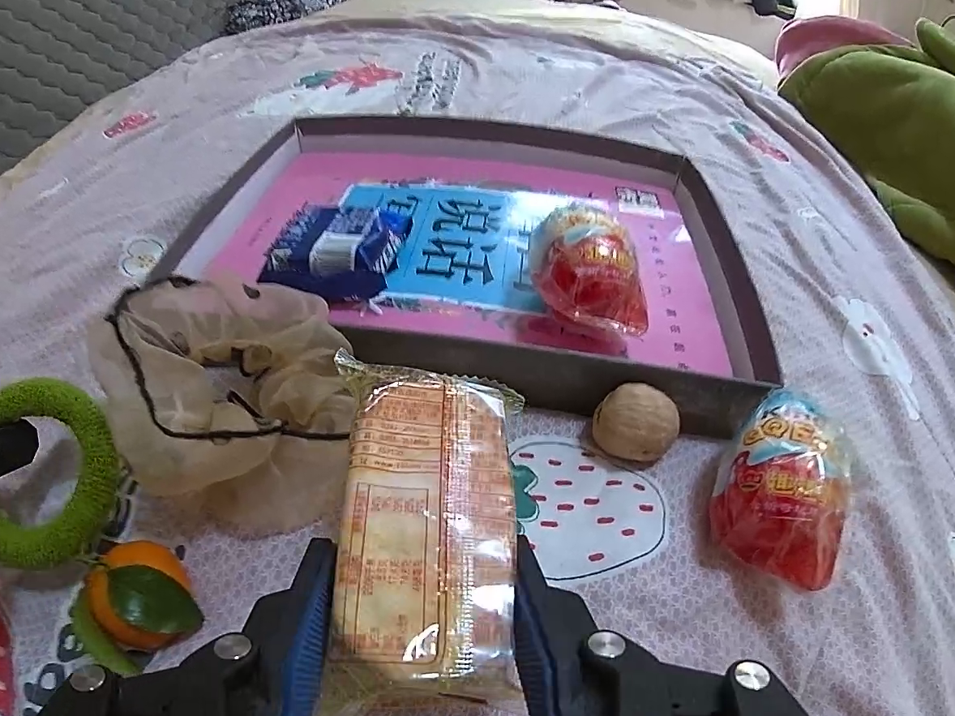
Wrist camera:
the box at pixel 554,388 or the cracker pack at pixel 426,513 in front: the cracker pack
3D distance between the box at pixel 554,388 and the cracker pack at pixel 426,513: 10 cm
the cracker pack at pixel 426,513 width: 4 cm
